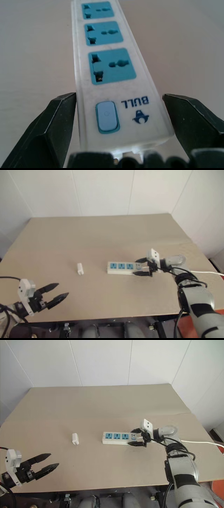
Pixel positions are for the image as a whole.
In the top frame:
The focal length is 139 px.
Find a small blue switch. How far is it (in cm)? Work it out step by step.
Position in the image: (106, 116)
Endpoints: (103, 101), (110, 132)
Apparent size = √((110 − 103)² + (132 − 101)²) = 32 px
Real size ≈ 1.9 cm
Distance from the camera = focal length × real size / apparent size = 139 × 1.9 / 32 = 8.3 cm
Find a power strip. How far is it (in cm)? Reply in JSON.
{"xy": [111, 70], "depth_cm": 10.4}
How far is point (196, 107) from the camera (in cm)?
7.1
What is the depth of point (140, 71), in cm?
10.4
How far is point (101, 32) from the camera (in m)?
0.128
